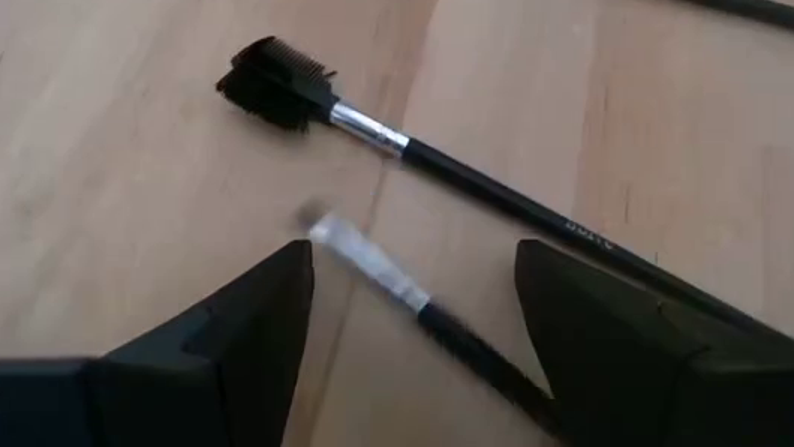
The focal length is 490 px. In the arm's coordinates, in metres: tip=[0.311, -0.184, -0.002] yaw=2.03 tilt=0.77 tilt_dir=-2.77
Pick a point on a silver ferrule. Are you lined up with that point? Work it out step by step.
Silver ferrule: at (369, 264)
Where the gripper would land if lowered vertically: (412, 275)
Gap right in the image ≈ -0.010 m
Gap up in the image ≈ 0.003 m
Image right, in the arm's axes = (cos(yaw), sin(yaw)) = (cos(2.03), sin(2.03)) = (-0.443, 0.896)
Image up, in the arm's axes = (-sin(yaw), cos(yaw)) = (-0.896, -0.443)
Move = gap right * image right + gap up * image up = -0.010 * (-0.443, 0.896) + 0.003 * (-0.896, -0.443) = (0.002, -0.010) m
Target = tip + move = (0.311, -0.184) + (0.002, -0.010) = (0.313, -0.194) m
Distance to move = sqrt(0.002^2 + (-0.010)^2) = 0.010 m
Lined up (within 0.02 m)? 0.010 < 0.02, so yes
